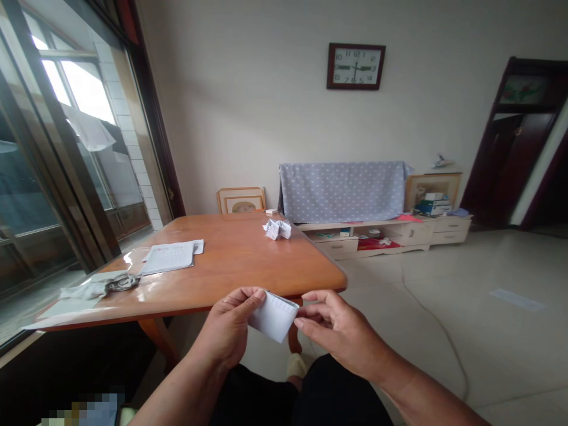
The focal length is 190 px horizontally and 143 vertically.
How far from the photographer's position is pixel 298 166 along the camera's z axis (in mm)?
1791

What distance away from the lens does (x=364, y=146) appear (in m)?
2.144

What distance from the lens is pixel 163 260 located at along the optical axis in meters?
0.662

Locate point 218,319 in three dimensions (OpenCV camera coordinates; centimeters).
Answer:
(-9.2, 19.8, 25.0)

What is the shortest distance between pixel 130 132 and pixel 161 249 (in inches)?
54.32

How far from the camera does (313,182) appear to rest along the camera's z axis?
1.873m

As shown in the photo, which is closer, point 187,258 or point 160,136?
point 187,258

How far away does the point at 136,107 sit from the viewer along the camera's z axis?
4.306 ft

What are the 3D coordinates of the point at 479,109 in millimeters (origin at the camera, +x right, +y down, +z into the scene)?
(2032, -1428, 2181)

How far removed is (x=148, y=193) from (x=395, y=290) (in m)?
2.417

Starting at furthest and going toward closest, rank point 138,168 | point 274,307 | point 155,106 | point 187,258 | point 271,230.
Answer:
point 138,168 > point 155,106 > point 271,230 > point 187,258 > point 274,307

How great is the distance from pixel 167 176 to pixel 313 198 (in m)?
1.352

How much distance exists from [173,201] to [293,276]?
154.8 centimetres

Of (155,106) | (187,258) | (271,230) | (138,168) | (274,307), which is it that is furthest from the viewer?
(138,168)

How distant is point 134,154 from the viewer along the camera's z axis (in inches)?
58.86

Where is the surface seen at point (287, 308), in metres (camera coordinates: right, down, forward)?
(0.004, 0.192, 0.279)

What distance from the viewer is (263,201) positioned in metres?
2.028

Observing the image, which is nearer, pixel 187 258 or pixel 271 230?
pixel 187 258

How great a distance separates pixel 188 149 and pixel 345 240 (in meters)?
1.853

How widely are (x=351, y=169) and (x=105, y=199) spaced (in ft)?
12.396

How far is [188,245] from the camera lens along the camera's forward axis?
0.802 m

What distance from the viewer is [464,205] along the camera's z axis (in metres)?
3.172

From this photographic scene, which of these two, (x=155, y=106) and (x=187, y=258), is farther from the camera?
(x=155, y=106)
